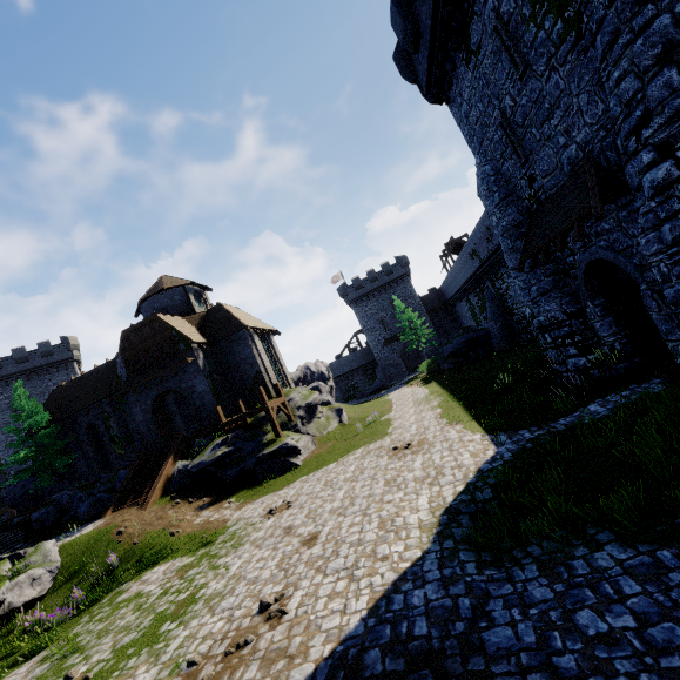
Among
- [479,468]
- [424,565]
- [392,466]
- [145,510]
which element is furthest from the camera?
[145,510]

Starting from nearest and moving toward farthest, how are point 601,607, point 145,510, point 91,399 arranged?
point 601,607
point 145,510
point 91,399

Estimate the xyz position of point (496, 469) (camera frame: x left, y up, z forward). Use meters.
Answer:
(-3.97, -3.30, 9.74)

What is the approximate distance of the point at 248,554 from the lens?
35.6ft

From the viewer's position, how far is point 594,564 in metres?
5.62

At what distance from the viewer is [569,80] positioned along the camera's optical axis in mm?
9484

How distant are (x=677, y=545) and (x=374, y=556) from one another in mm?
4905

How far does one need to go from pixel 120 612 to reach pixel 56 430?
2390cm

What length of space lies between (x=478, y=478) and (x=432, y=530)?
2264 mm

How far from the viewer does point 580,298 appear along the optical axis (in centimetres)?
1384

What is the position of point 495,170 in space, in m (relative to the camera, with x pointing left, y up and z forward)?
(-6.30, 6.90, 15.58)

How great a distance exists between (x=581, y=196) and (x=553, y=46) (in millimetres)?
3701

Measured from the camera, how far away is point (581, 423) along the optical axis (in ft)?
35.6

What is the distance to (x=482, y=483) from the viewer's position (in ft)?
30.5

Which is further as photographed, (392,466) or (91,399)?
(91,399)

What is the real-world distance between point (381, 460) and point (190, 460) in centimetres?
1218

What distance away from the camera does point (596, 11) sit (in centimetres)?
783

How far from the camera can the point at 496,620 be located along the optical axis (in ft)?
17.1

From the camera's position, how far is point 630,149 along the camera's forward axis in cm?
807

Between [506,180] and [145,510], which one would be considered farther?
[145,510]

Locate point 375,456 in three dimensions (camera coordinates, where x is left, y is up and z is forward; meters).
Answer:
(-1.44, -4.86, 15.73)

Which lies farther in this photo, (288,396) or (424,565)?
(288,396)

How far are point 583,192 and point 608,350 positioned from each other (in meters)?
6.09
